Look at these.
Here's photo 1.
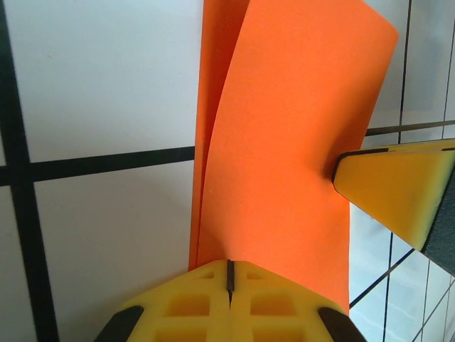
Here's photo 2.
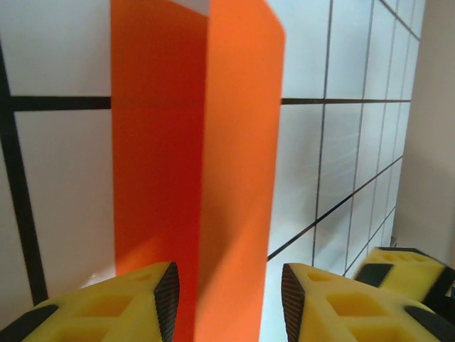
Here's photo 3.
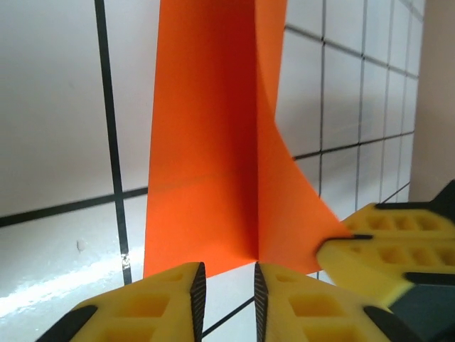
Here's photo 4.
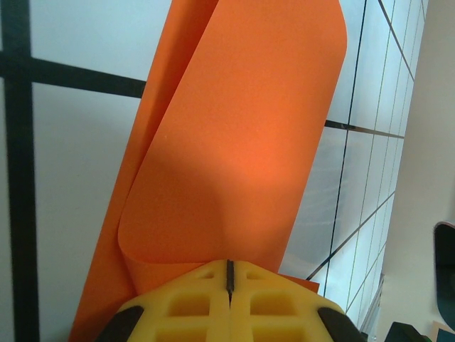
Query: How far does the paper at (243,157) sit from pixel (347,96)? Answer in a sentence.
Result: I get 0.127 metres.
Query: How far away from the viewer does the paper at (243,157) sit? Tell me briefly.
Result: Close to 0.098 metres.
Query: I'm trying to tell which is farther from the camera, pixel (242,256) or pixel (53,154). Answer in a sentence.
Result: Pixel (242,256) is further away.
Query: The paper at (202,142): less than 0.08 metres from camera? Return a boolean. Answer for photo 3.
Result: False
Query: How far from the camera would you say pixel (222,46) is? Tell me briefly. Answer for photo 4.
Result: 0.082 metres, roughly.
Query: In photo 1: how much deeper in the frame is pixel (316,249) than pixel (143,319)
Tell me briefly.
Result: Around 0.070 metres, I think.
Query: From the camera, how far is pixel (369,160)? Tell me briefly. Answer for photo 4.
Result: Somewhere near 0.283 metres.
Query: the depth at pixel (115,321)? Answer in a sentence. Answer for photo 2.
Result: It's 0.059 metres away.
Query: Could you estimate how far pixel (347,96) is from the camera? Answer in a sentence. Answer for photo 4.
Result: It's roughly 0.189 metres from the lens.
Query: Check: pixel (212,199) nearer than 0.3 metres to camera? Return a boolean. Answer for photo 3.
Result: True
